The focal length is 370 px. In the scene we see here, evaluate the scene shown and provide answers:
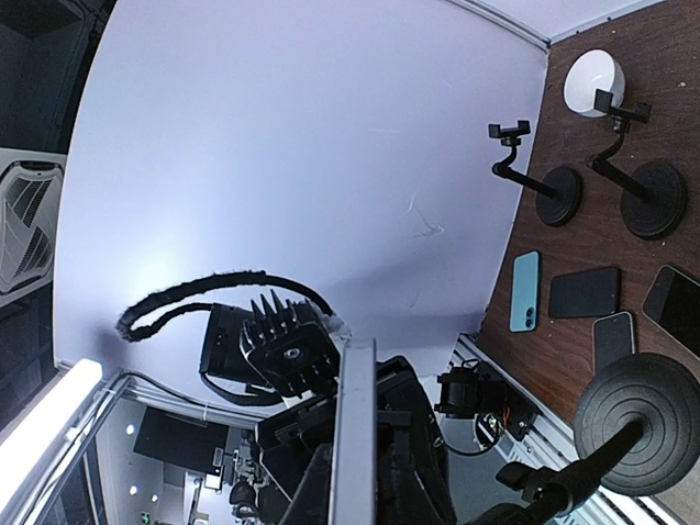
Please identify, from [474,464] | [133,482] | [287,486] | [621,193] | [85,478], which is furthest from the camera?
[133,482]

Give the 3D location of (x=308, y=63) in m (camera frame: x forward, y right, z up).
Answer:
(0.645, -0.081, 0.383)

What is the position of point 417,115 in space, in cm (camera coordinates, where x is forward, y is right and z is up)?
(70.1, 13.4, 29.4)

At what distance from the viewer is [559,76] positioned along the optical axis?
624 millimetres

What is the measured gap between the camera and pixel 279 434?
0.194 metres

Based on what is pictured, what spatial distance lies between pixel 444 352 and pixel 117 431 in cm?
460.9

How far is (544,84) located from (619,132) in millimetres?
440

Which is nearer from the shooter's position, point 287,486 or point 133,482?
point 287,486

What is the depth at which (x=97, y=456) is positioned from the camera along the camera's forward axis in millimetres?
3282

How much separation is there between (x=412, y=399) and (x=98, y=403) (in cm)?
67.3

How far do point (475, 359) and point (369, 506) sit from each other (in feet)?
2.434

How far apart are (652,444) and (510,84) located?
766mm

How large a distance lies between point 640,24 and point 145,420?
52.68 inches

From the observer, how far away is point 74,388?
0.512 m

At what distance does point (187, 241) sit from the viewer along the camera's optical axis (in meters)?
0.675

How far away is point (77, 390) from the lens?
51.7cm

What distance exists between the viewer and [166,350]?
0.710 metres

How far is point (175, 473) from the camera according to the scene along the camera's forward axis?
3.911 meters

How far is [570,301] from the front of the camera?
51.5 cm

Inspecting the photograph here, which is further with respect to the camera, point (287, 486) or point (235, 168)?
point (235, 168)

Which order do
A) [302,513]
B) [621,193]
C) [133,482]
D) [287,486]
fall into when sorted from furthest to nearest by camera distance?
[133,482] → [621,193] → [287,486] → [302,513]

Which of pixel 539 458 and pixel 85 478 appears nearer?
pixel 539 458

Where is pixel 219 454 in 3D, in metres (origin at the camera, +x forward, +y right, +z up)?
(0.813, -0.329, -0.481)
